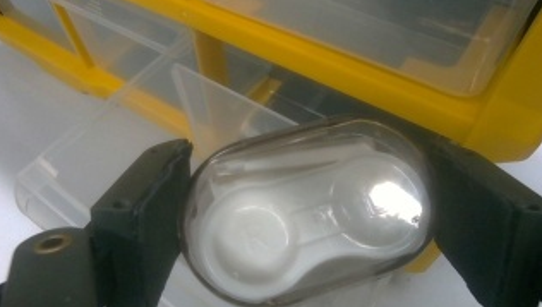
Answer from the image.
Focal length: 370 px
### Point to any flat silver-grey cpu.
no flat silver-grey cpu in this image

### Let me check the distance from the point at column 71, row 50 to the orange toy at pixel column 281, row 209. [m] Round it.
not found

### Work out how far the drawer at pixel column 108, row 163 is from the camera's viewpoint. [m] Round it.
0.25 metres

